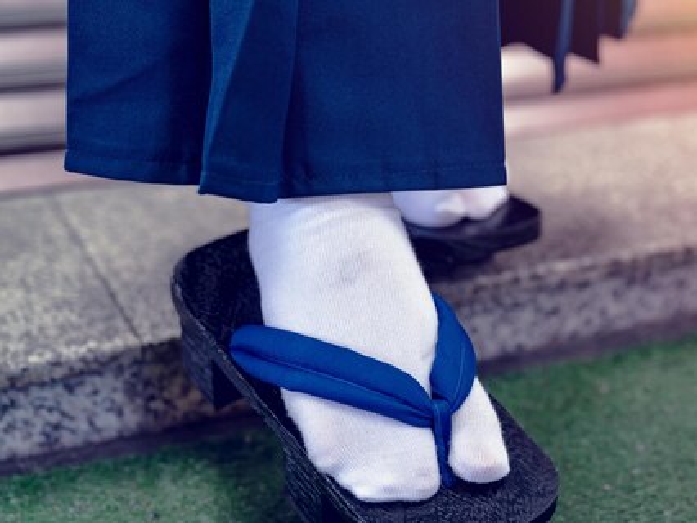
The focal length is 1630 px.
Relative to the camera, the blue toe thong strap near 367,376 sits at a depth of 33.9 in.
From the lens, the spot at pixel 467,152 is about 35.2 in away.
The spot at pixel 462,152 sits 35.2 in from the camera.
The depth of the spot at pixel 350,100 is 34.4 in.
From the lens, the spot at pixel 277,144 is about 33.8 in away.
